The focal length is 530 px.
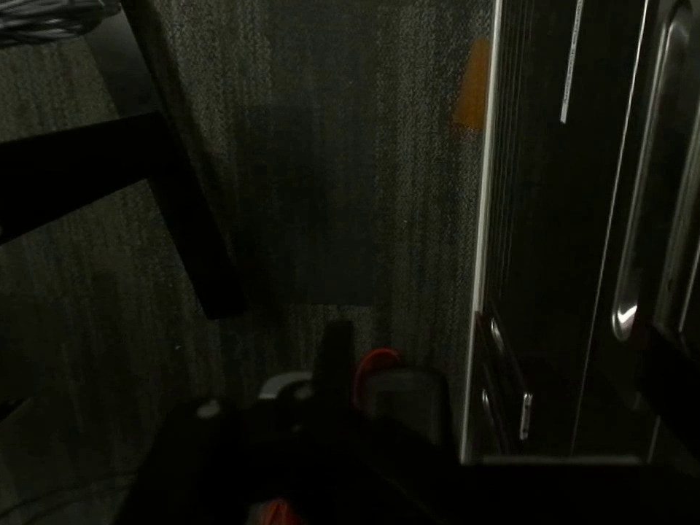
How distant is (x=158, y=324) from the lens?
101.3cm

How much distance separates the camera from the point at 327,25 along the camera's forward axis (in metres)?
0.79

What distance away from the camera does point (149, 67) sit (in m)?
0.81

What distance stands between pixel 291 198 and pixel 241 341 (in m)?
0.30

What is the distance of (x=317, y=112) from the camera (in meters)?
0.84

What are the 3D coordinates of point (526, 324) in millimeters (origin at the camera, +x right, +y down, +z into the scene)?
(166, 59, 488)

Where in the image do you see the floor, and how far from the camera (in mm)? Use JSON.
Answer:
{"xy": [402, 183], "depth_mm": 870}

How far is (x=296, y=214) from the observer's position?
90.4cm

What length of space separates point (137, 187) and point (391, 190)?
42.0 centimetres

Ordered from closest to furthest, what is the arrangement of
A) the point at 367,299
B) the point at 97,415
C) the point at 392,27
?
1. the point at 392,27
2. the point at 367,299
3. the point at 97,415

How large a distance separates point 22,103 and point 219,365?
53.7cm

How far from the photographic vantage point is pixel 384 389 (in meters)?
1.00

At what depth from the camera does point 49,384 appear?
1094 mm

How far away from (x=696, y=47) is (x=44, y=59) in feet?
3.00

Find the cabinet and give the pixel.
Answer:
[548, 219]

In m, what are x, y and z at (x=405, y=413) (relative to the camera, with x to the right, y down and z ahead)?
(0.105, 0.283, 0.998)

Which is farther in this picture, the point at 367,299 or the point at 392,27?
the point at 367,299

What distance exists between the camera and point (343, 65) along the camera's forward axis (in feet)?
2.67

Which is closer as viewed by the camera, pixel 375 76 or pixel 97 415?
pixel 375 76
